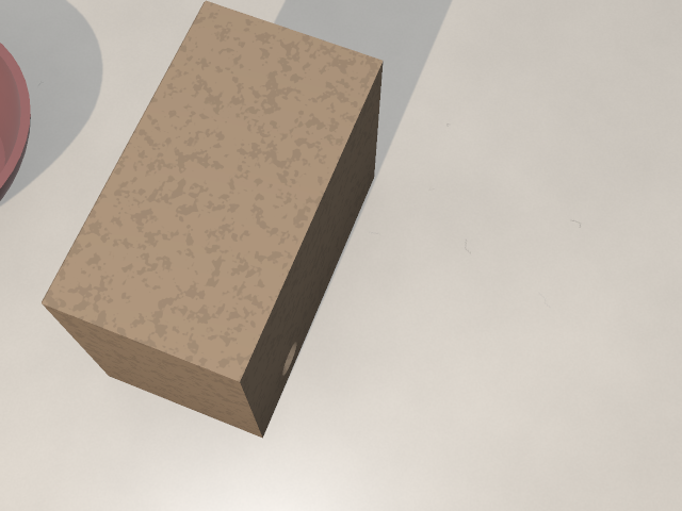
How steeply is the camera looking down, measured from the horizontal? 69 degrees
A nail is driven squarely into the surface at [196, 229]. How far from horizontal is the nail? 90 degrees
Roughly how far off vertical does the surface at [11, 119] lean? 28 degrees
